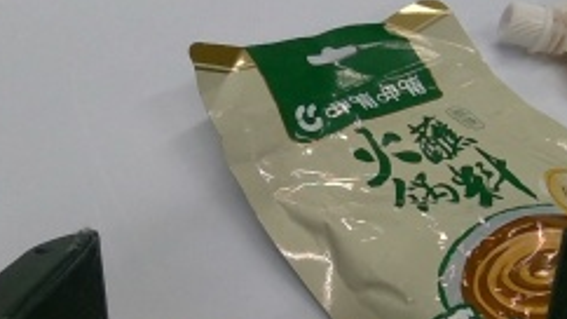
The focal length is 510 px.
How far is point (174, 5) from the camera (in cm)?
26.2
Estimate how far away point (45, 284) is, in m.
0.07
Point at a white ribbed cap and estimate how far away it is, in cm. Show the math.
Position in the image: (528, 17)
Endpoints: (503, 20), (550, 32)
Size in the image = sqrt((550 - 503)**2 + (32 - 20)**2) = 49 px
Actual size ~ 2.1 cm
Depth = focal length * actual size / size in the image = 510 * 2.1 / 49 = 21.9 cm
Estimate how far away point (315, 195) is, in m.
0.17
